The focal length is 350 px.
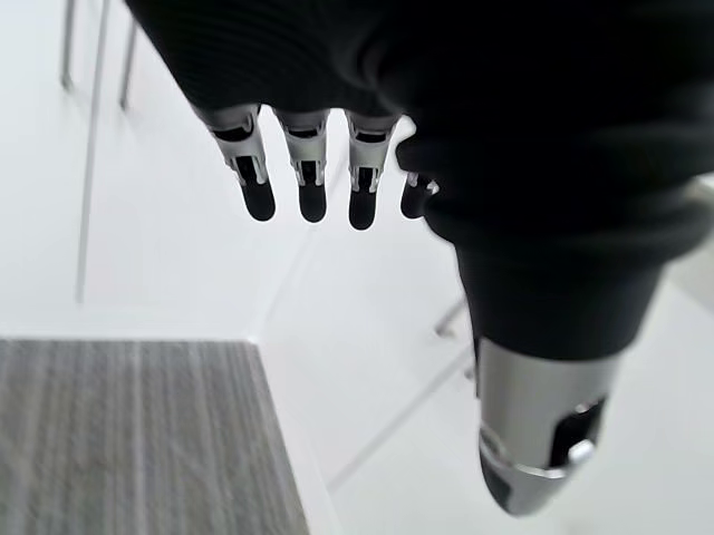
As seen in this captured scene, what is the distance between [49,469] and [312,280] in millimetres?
503

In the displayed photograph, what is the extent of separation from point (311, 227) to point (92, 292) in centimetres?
42.3

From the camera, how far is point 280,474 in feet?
2.213

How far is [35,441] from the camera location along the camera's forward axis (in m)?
0.529

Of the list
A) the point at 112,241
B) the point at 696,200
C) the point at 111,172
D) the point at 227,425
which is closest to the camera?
the point at 696,200

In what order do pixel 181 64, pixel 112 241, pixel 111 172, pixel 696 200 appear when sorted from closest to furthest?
pixel 696 200 < pixel 181 64 < pixel 111 172 < pixel 112 241

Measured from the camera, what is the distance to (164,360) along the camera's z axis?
2.409 feet

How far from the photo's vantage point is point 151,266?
2.149ft

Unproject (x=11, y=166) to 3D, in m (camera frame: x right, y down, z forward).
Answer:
(-0.479, -0.168, 0.470)

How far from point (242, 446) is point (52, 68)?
65.0cm

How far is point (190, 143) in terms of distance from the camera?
0.539 m

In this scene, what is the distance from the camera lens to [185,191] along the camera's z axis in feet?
1.920

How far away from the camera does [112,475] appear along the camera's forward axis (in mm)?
546

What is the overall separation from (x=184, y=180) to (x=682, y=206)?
64.5 centimetres

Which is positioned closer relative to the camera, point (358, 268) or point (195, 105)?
point (195, 105)

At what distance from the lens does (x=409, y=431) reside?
48.1 centimetres

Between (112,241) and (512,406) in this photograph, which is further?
(112,241)

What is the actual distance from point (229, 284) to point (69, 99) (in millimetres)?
399

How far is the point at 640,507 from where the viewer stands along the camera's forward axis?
281 mm

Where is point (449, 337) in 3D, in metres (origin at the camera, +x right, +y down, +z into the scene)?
(0.108, 0.061, 0.439)

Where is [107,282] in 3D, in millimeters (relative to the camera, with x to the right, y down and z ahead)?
(-469, -13, 642)

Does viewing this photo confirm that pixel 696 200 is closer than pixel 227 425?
Yes

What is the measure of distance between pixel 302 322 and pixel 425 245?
0.359m
